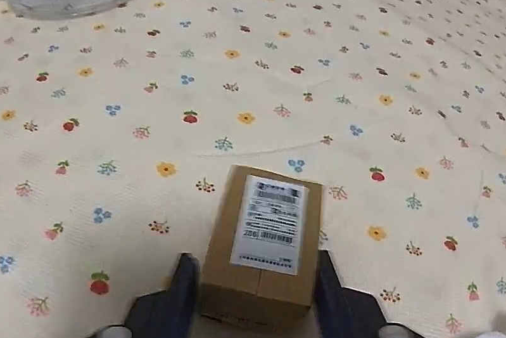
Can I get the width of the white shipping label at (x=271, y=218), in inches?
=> Roughly 0.7 inches.
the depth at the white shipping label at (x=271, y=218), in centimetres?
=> Its depth is about 11.6 centimetres.
